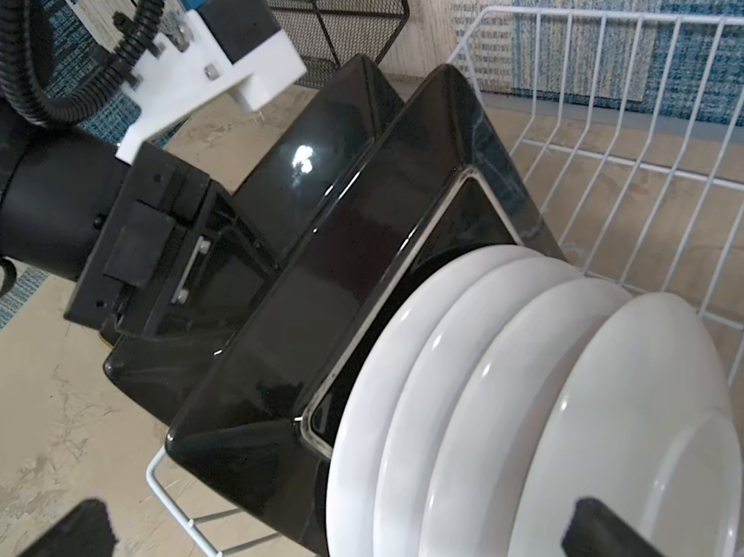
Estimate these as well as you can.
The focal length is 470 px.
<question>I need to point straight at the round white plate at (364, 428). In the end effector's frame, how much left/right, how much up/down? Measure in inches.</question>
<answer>Right: 0.5 inches and down: 2.2 inches.</answer>
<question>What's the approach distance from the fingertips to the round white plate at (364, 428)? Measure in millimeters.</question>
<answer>Approximately 82 millimeters.</answer>
